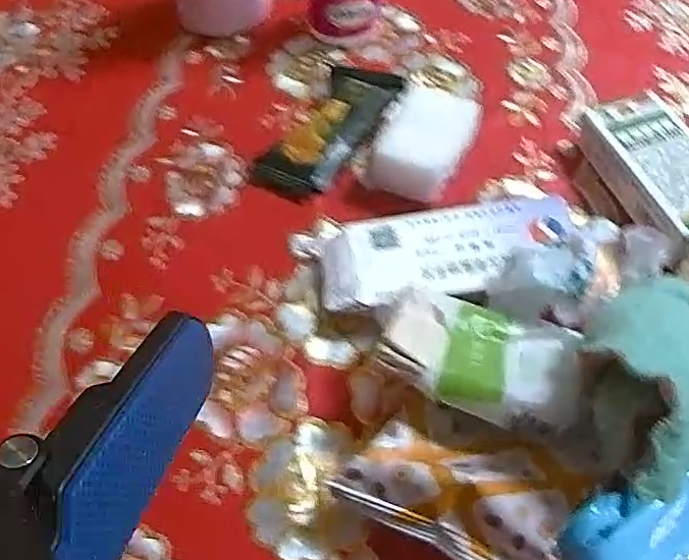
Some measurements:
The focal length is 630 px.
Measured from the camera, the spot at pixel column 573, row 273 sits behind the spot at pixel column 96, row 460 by 15.4 cm.
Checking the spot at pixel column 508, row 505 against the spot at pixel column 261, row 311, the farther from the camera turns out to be the spot at pixel column 261, row 311.
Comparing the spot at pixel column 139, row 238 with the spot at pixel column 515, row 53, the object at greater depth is the spot at pixel column 515, row 53.
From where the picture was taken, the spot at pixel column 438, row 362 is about 21.8 cm away.
